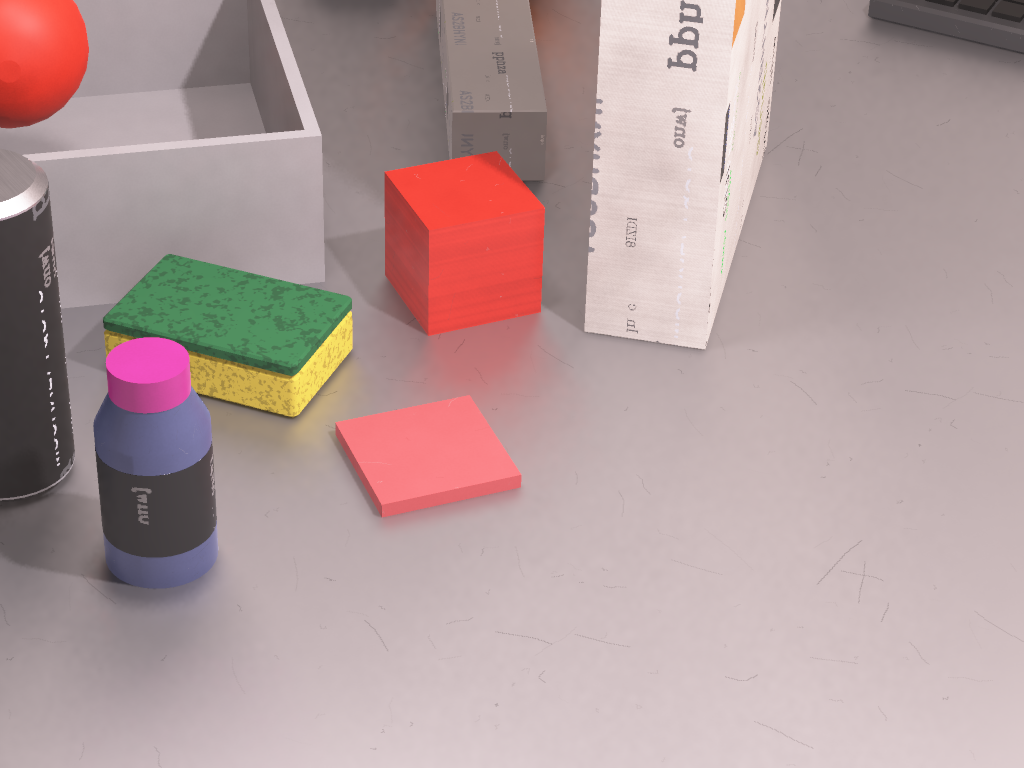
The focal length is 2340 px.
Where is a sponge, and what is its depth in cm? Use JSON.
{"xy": [239, 331], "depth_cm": 97.8}
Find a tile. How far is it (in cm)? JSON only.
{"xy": [427, 455], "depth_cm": 94.5}
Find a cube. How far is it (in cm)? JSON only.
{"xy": [463, 242], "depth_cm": 100.9}
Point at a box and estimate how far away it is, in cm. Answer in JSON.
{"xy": [493, 83], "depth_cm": 114.3}
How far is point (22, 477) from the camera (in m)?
0.914
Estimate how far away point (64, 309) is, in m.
1.039
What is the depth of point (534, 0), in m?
1.312
